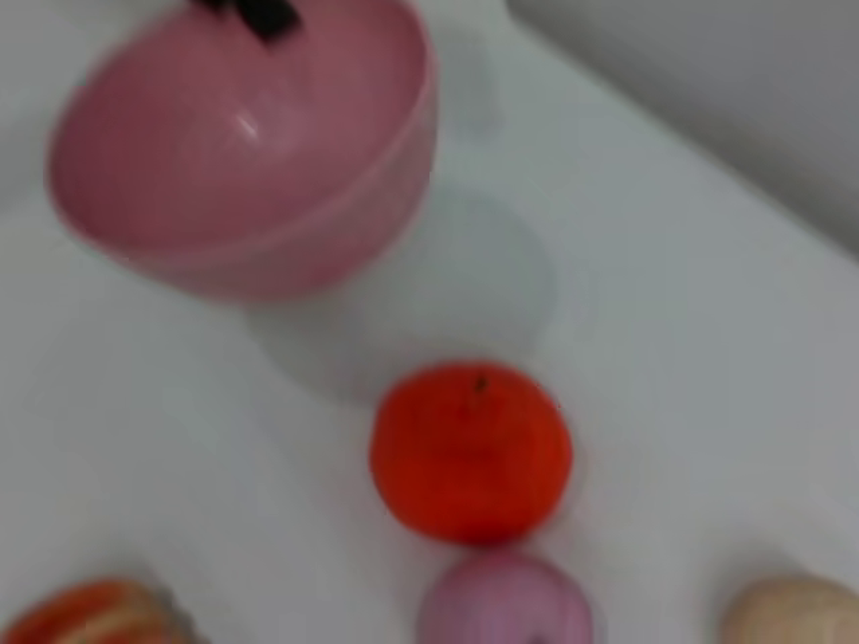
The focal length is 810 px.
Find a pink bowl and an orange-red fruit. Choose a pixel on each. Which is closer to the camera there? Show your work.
Pink bowl: at (246, 168), depth ≈ 36.1 cm
Orange-red fruit: at (473, 446), depth ≈ 32.1 cm
Comparison: 32.1 < 36.1
Answer: orange-red fruit
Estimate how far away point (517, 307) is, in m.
0.41
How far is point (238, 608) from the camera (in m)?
0.33
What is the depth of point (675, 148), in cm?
46.8
